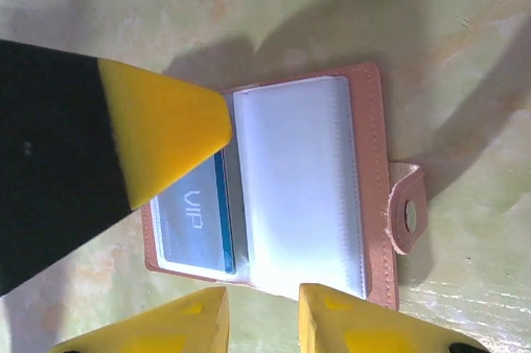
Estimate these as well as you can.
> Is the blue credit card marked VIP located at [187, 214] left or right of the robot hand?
left
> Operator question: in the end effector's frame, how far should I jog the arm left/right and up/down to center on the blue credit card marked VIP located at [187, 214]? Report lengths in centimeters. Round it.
Move the gripper 4 cm left and 6 cm down.
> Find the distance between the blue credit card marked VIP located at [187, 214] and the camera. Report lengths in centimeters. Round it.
That's 23 cm.
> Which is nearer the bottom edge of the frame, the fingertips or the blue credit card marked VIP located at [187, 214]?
The fingertips are closer to the bottom edge than the blue credit card marked VIP located at [187, 214].
